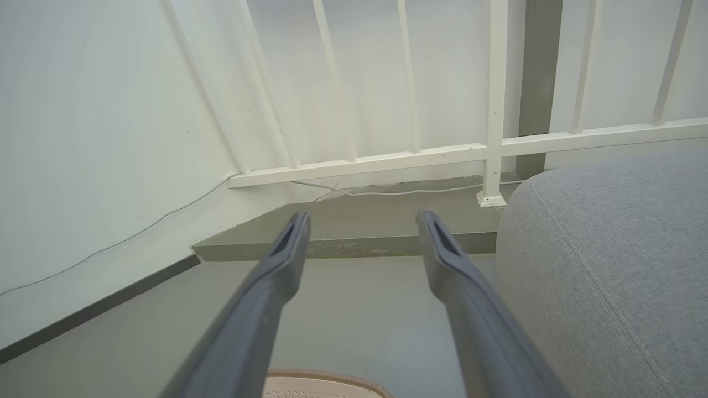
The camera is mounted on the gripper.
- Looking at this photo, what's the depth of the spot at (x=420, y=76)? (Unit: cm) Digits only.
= 82.9
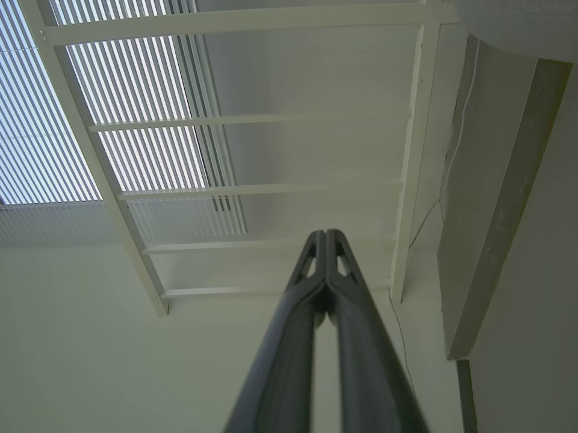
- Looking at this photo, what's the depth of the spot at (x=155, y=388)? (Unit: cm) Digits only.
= 97.5
